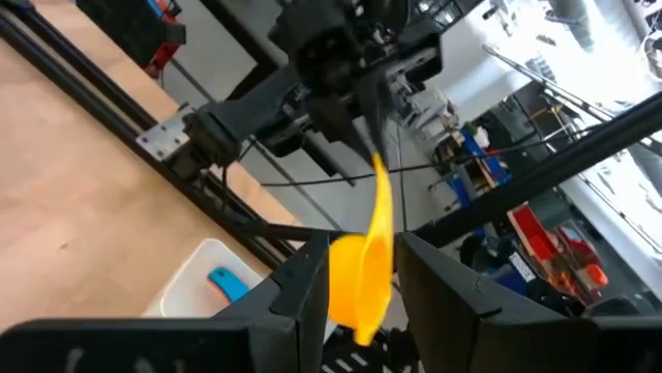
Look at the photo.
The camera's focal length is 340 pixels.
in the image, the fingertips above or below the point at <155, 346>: above
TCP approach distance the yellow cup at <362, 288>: 0.08 m
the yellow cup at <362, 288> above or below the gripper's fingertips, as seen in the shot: below
